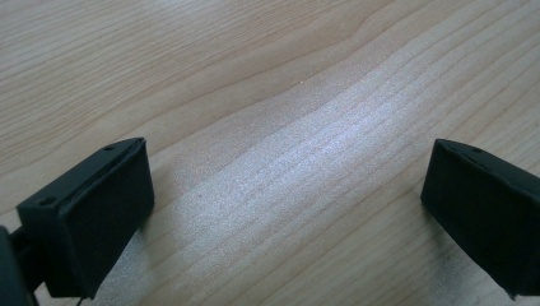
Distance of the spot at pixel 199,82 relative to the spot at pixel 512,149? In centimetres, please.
My estimate is 13.1 centimetres.

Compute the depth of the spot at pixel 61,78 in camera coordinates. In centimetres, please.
It's about 11.8 centimetres away.

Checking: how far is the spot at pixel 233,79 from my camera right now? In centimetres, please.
Maybe 11.9 centimetres.

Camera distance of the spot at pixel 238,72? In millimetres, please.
It's roughly 121 millimetres from the lens.

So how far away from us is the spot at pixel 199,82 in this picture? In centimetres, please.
Maybe 11.8 centimetres.

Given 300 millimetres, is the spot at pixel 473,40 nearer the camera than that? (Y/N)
Y.

